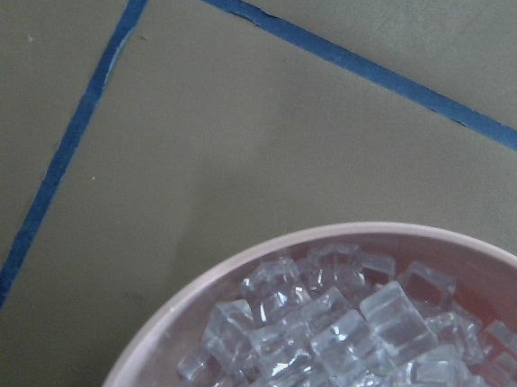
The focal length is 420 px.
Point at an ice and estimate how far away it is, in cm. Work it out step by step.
Pixel: (388, 310)
Edge pixels: (379, 336), (416, 311)
Size in pixels = √((416 - 379)² + (336 - 311)²) = 45 px
Real size ≈ 1.8 cm
Distance = focal length · real size / size in pixels = 420 · 1.8 / 45 = 16.8 cm
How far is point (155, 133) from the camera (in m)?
0.233
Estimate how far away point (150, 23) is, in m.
0.232
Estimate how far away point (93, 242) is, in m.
0.234
